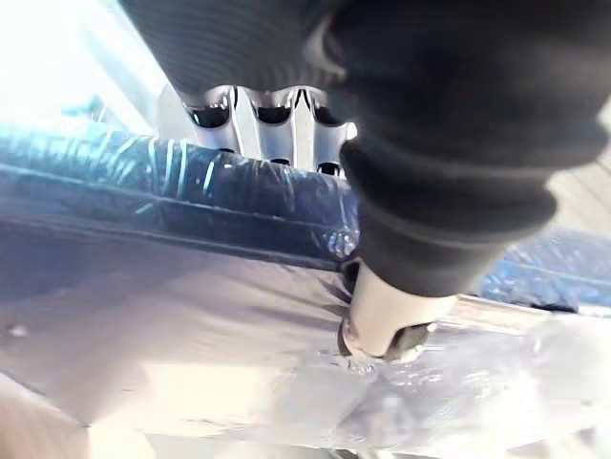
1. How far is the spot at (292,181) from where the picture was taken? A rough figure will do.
7 cm
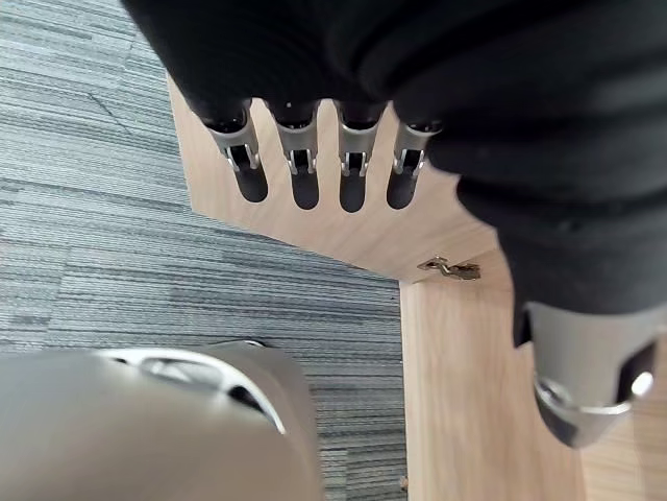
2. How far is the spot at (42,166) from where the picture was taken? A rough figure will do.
52 cm
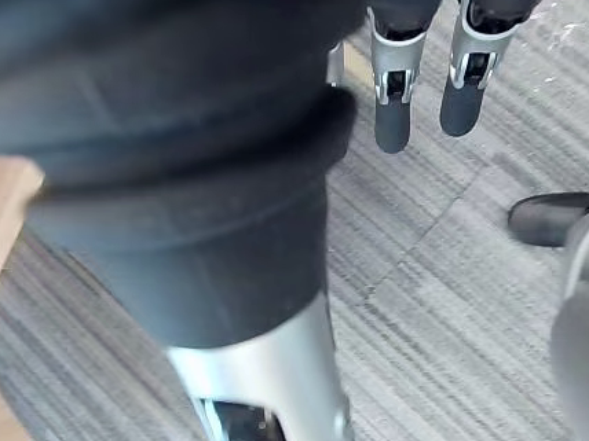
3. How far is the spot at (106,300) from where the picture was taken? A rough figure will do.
79 cm
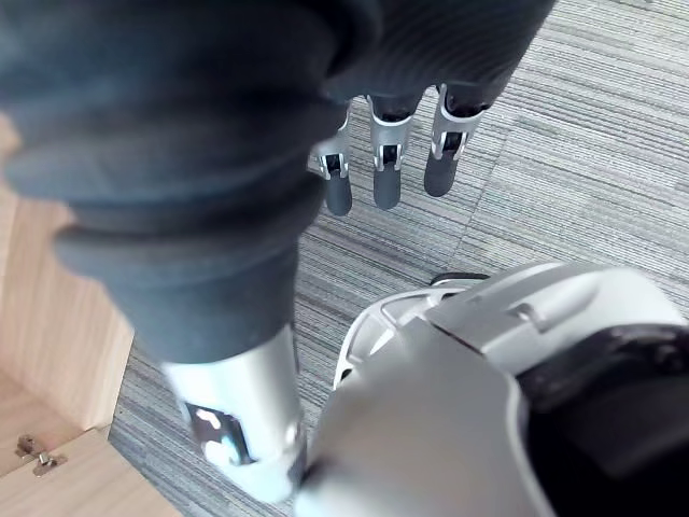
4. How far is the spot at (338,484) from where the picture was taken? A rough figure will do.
7 cm
